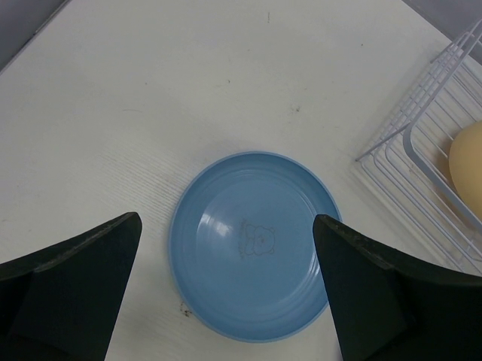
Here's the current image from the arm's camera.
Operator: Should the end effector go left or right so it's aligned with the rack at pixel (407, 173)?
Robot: right
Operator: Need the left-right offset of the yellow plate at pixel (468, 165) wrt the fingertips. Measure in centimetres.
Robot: right 30.0
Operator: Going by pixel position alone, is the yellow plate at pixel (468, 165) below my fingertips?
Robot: no
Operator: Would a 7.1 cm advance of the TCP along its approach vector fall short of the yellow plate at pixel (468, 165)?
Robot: yes
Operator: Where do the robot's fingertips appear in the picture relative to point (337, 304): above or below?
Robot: above
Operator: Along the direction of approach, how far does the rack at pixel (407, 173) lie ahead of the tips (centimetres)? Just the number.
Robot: 19.2
